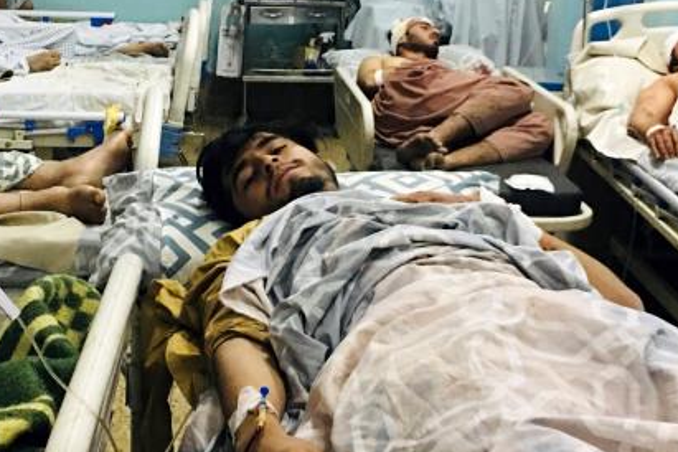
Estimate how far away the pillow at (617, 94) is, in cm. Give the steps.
Edges: (568, 76), (660, 76)
True size: about 33.4 cm
Size in pixels = 660 - 568 = 92 px
Focal length: about 1190 px
Depth = focal length * true size / size in pixels = 1190 * 33.4 / 92 = 432.0 cm
